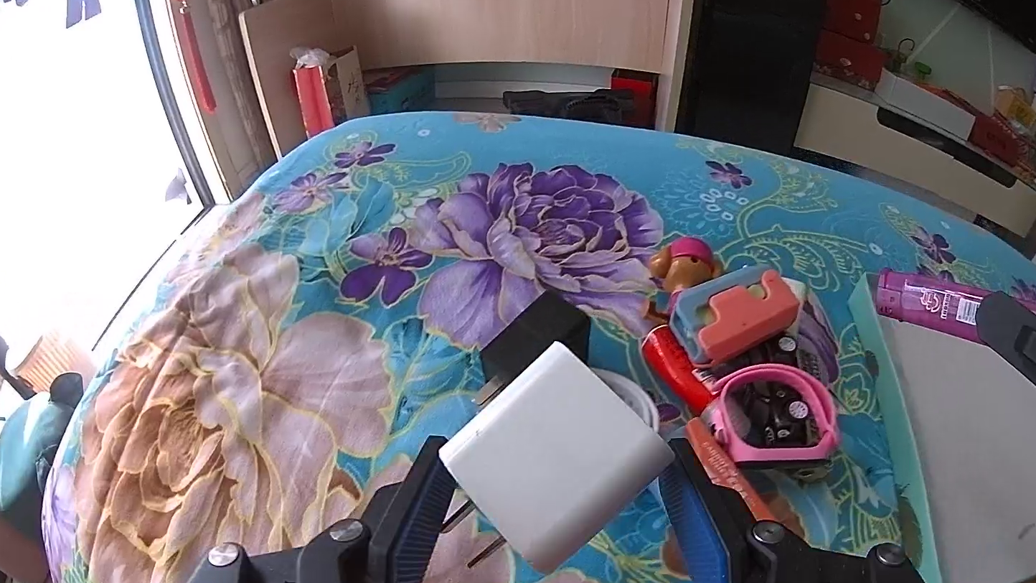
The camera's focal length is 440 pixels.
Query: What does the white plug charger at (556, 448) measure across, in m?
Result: The breadth of the white plug charger at (556, 448) is about 0.041 m.
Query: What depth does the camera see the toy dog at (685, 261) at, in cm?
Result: The camera is separated from the toy dog at (685, 261) by 25.3 cm.
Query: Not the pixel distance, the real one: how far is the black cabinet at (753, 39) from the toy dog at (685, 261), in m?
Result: The distance from the black cabinet at (753, 39) to the toy dog at (685, 261) is 1.136 m.
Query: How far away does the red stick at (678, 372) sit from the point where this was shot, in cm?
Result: The estimated depth of the red stick at (678, 372) from the camera is 22.2 cm.
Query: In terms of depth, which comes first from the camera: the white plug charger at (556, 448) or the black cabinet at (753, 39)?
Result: Between the white plug charger at (556, 448) and the black cabinet at (753, 39), the one closer to the camera is the white plug charger.
